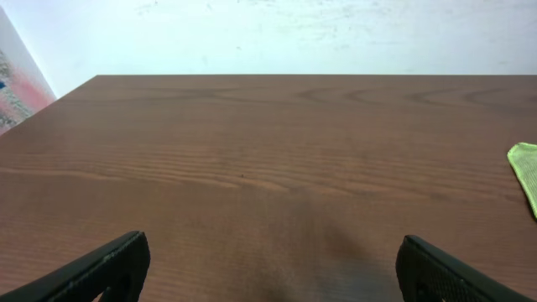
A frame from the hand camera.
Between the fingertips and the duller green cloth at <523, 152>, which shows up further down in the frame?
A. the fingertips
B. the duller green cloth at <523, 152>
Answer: A
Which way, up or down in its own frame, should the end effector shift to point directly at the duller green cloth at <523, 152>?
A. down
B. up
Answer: A
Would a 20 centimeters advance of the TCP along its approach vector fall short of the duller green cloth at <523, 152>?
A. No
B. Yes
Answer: B
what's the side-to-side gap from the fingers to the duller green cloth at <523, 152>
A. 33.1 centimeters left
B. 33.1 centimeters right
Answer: B
